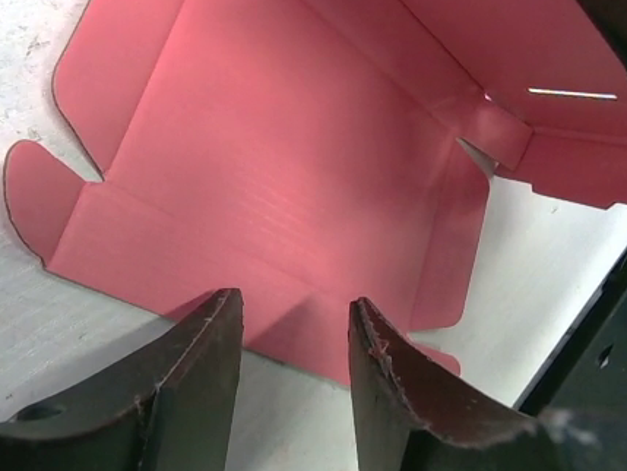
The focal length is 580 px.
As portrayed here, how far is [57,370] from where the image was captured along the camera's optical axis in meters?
0.13

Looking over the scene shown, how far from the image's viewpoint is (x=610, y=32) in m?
0.12

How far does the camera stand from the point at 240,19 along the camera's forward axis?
0.16 m

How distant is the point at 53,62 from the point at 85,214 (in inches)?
1.36

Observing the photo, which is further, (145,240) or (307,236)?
(307,236)

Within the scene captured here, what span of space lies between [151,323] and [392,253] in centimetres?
9.0

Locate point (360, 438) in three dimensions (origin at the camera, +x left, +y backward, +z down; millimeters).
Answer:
(-9, -113, 40)

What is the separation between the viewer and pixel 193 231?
0.15 metres

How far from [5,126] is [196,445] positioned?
0.255 feet

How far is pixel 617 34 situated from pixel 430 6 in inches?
3.16

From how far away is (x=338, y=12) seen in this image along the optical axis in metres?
0.18

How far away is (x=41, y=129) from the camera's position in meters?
0.13

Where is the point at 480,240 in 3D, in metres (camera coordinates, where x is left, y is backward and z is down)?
(-0.068, -0.234, 0.002)

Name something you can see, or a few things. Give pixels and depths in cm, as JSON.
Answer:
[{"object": "paper box", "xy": [287, 132], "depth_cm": 17.1}]

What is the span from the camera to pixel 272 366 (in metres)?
0.17

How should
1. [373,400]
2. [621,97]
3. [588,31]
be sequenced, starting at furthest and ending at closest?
[621,97] > [588,31] > [373,400]

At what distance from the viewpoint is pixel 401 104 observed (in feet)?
0.67

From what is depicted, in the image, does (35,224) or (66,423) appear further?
(35,224)
